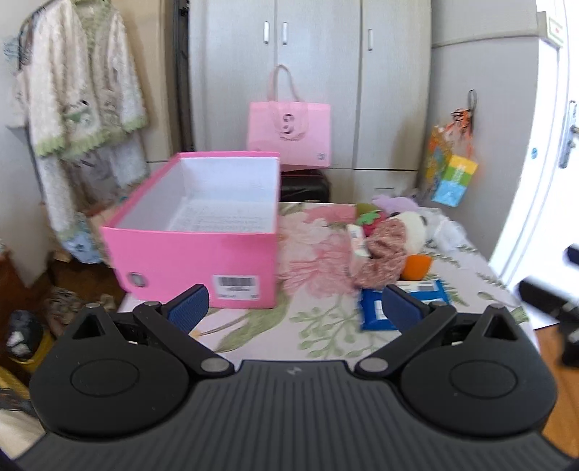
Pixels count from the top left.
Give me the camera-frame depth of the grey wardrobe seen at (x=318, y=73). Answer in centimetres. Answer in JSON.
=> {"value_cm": 97.3}
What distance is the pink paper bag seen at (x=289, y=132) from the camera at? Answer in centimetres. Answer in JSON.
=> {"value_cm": 98.0}
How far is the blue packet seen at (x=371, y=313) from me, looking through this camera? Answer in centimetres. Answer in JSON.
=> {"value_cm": 28.9}
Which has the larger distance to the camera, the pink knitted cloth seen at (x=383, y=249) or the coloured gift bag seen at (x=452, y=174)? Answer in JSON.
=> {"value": "coloured gift bag"}
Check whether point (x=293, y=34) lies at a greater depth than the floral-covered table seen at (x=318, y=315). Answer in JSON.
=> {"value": true}
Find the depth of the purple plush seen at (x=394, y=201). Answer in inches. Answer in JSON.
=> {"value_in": 20.2}
